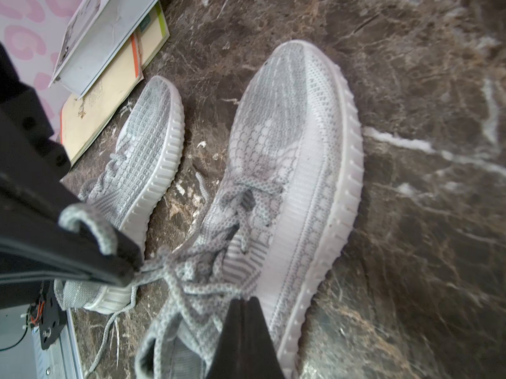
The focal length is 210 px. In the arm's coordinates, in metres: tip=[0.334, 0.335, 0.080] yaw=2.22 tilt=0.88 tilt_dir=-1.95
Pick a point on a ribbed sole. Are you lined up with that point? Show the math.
Ribbed sole: pixel (342, 213)
Where the gripper would land if it went straight down: (264, 301)
Error right in the picture: about 0.040 m
Error up in the picture: about 0.043 m
Picture right, in the arm's axes = (cos(yaw), sin(yaw)) = (cos(2.22), sin(2.22)) = (-0.605, 0.797)
Picture up, in the arm's axes = (-sin(yaw), cos(yaw)) = (-0.797, -0.605)
Move = error right * picture right + error up * picture up = 0.040 * (-0.605, 0.797) + 0.043 * (-0.797, -0.605) = (-0.058, 0.006) m
New position = tip + move = (0.334, 0.335) + (-0.058, 0.006) = (0.276, 0.341) m
Length of the move = sqrt((-0.058)^2 + 0.006^2) = 0.058 m
Lined up (within 0.02 m)? 0.058 >= 0.02, so no
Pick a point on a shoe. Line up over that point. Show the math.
Shoe: pixel (267, 242)
Where the gripper would land if it went straight down: (264, 301)
Error right in the picture: about 0.003 m
Error up in the picture: about 0.028 m
Picture right, in the arm's axes = (cos(yaw), sin(yaw)) = (cos(2.22), sin(2.22)) = (-0.605, 0.797)
Picture up, in the arm's axes = (-sin(yaw), cos(yaw)) = (-0.797, -0.605)
Move = error right * picture right + error up * picture up = 0.003 * (-0.605, 0.797) + 0.028 * (-0.797, -0.605) = (-0.024, -0.015) m
New position = tip + move = (0.334, 0.335) + (-0.024, -0.015) = (0.310, 0.320) m
Length of the move = sqrt((-0.024)^2 + (-0.015)^2) = 0.028 m
Lined up to begin with (within 0.02 m)? 0.028 >= 0.02, so no
